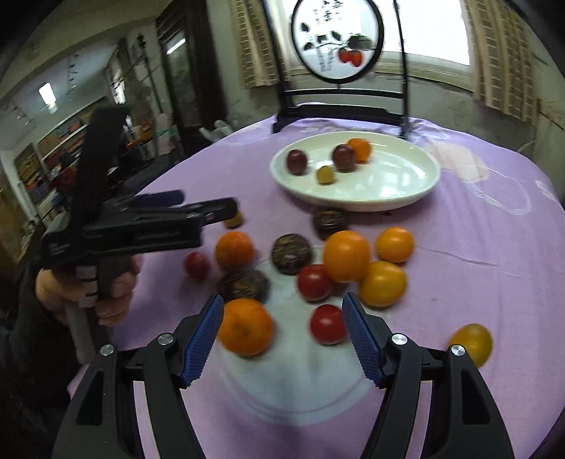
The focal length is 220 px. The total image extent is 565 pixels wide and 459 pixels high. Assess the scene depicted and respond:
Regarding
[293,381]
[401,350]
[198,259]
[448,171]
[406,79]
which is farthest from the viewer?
[406,79]

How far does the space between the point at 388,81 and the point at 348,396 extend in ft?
3.909

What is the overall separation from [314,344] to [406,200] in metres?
0.171

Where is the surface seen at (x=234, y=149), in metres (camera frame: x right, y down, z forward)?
(-0.116, -0.218, 0.479)

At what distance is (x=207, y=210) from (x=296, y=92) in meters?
0.529

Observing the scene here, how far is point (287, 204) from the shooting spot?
0.942 feet

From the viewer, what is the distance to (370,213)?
0.247 metres

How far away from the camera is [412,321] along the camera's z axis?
0.148 meters

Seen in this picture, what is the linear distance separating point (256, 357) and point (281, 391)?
3.5cm

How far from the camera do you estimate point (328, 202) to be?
0.750ft

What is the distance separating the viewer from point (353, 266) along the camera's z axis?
0.146 m

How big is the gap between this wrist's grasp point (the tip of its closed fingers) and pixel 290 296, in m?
0.063

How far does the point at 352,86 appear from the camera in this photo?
35.09 inches

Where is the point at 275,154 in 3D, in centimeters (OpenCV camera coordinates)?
(-1.7, -17.5, 41.7)

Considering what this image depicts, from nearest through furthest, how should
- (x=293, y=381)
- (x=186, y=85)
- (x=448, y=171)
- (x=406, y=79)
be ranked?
1. (x=293, y=381)
2. (x=448, y=171)
3. (x=406, y=79)
4. (x=186, y=85)

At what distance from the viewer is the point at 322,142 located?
0.384 meters

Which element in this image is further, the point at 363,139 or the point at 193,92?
the point at 193,92

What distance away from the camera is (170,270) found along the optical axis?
24.0 cm

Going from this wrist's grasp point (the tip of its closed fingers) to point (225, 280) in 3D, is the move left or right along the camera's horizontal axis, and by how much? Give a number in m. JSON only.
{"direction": "left", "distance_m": 0.053}

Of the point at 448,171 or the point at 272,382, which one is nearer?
the point at 272,382

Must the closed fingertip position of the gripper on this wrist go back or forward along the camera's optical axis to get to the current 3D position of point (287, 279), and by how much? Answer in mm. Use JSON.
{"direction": "forward", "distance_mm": 76}

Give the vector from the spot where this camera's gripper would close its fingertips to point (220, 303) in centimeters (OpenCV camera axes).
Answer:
(-3.5, -0.3, -2.0)

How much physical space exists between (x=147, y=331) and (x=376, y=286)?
223mm

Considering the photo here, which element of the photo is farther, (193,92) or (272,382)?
(193,92)

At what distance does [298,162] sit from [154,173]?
1.828 m

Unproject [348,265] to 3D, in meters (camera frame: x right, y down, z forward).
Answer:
(0.045, 0.017, 0.146)

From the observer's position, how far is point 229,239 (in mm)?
212
